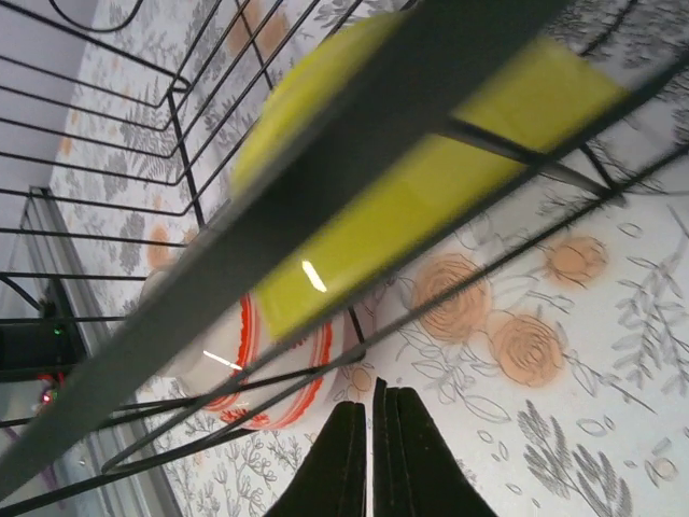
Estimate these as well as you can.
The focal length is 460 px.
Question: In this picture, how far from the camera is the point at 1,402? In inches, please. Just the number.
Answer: 26.3

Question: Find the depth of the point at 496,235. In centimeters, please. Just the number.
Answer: 19.1

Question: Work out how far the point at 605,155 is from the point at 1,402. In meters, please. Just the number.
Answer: 0.808

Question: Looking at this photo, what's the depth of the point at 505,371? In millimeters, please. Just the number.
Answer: 183

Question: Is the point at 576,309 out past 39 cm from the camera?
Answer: no

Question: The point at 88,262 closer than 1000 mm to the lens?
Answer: yes

